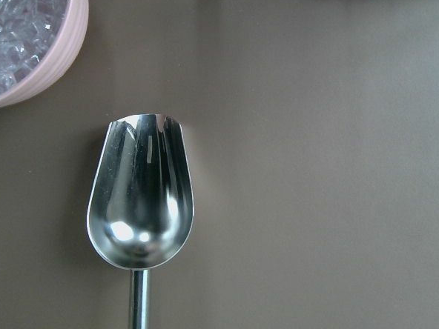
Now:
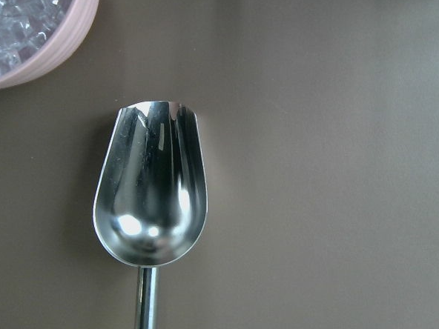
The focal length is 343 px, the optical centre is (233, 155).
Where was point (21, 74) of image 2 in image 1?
[17, 93]
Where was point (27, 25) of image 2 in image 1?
[22, 49]
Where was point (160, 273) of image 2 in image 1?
[151, 275]
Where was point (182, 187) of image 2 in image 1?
[170, 194]
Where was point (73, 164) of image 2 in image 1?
[68, 176]
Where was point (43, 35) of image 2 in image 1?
[36, 58]
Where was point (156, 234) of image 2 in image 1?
[147, 239]
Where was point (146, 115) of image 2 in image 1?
[135, 127]
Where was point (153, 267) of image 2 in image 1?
[145, 270]
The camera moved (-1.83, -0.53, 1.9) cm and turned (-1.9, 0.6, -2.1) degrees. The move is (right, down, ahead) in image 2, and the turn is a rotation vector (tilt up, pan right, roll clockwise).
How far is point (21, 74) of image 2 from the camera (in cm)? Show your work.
Match in image 1: (17, 93)
Lens distortion: small
With the camera's turn undone = (17, 93) rotated by (1.9, -0.6, 2.1) degrees = (13, 73)
Shift in x = 13 - 21 = -8 px, too small to triangulate
Depth by eye ≈ 23.8 cm
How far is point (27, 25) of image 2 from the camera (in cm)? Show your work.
Match in image 1: (22, 49)
Lens distortion: small
With the camera's turn undone = (22, 49) rotated by (1.9, -0.6, 2.1) degrees = (19, 28)
Shift in x = 19 - 27 = -8 px, too small to triangulate
Depth by eye ≈ 26.6 cm
